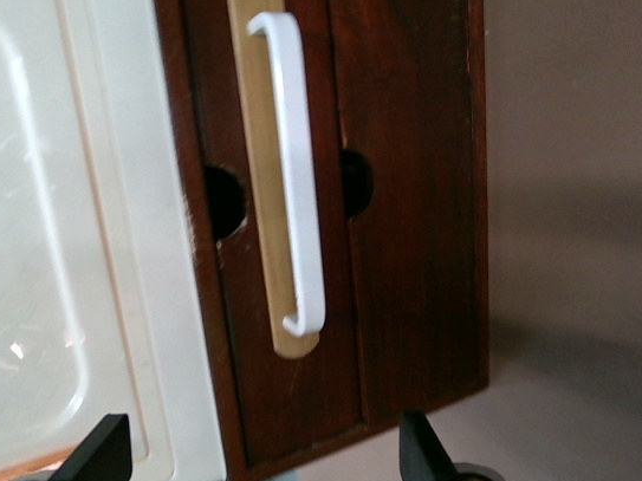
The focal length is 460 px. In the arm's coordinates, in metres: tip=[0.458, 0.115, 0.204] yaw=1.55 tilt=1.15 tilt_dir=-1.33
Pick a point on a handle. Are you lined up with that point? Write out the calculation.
Handle: pixel (294, 173)
Spot straight below the gripper: (620, 279)
Error right in the image: about -0.078 m
Error up in the image: about 0.057 m
Image right, in the arm's axes = (cos(yaw), sin(yaw)) = (cos(1.55), sin(1.55)) = (0.021, 1.000)
Image up, in the arm's axes = (-sin(yaw), cos(yaw)) = (-1.000, 0.021)
Move = error right * image right + error up * image up = -0.078 * (0.021, 1.000) + 0.057 * (-1.000, 0.021) = (-0.059, -0.077) m
Goal = tip + move = (0.458, 0.115) + (-0.059, -0.077) = (0.399, 0.038) m
Length of the move = sqrt((-0.059)^2 + (-0.077)^2) = 0.097 m
Lined up (within 0.02 m)? 0.097 >= 0.02, so no
